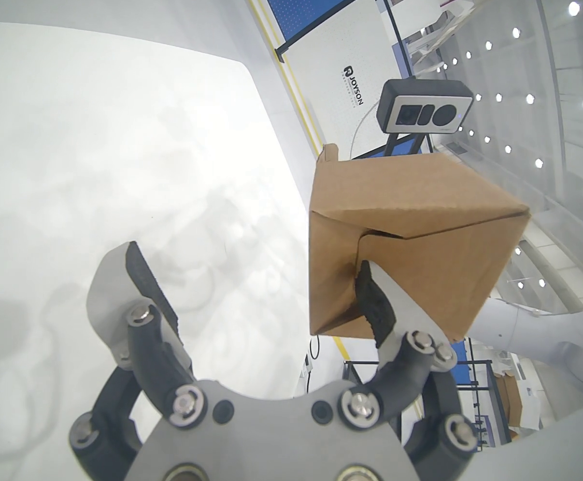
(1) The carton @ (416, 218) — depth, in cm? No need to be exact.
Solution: About 10 cm.
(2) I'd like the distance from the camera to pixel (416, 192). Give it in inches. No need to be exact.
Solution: The depth is 4 in.
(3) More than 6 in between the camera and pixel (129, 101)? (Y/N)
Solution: Y.
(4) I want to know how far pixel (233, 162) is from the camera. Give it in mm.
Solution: It's 402 mm away.
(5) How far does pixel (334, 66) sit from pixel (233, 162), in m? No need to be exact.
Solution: Approximately 2.68 m.
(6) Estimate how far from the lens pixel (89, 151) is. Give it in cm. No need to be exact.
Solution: 20 cm or so.
